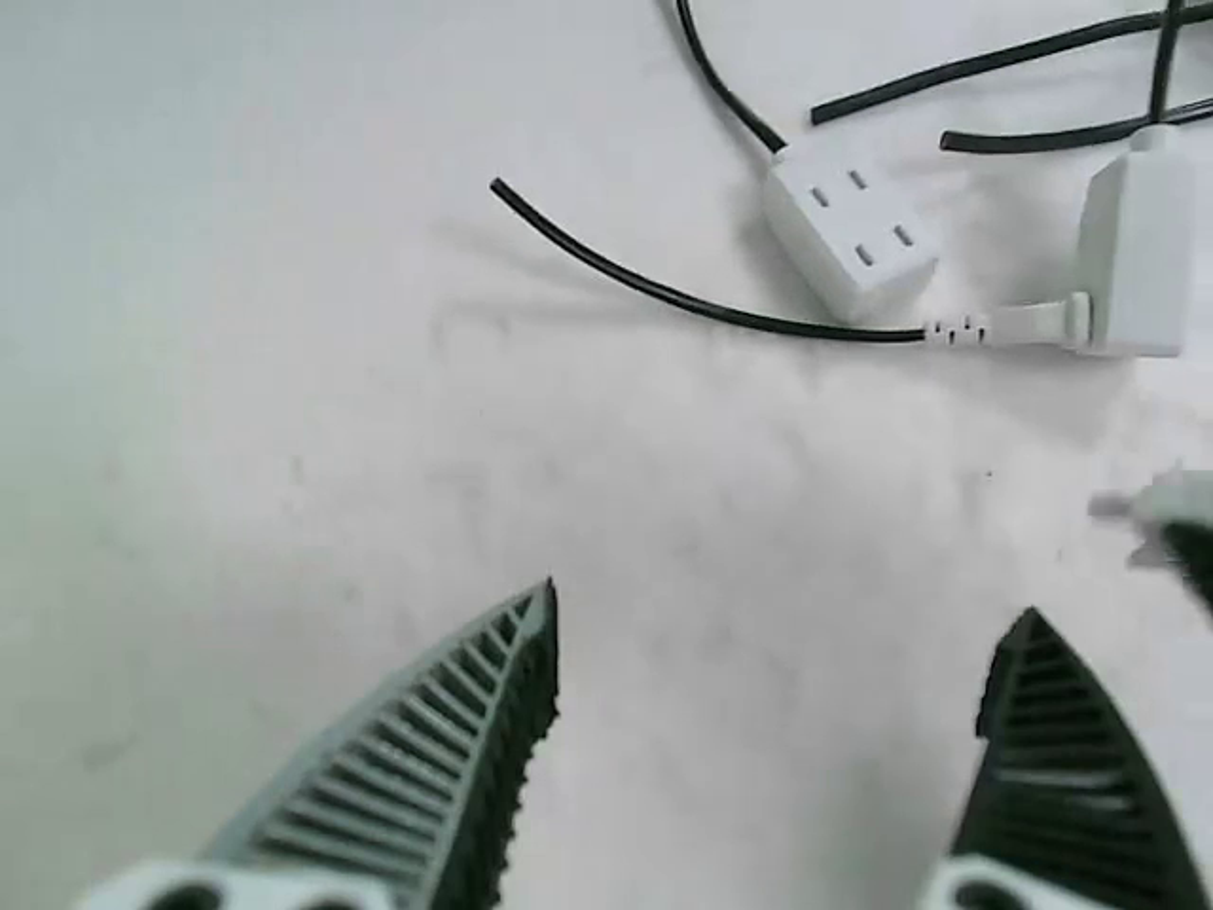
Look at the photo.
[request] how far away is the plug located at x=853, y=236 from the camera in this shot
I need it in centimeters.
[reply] 22.8 centimeters or so.
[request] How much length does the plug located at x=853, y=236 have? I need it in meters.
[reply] around 0.052 meters
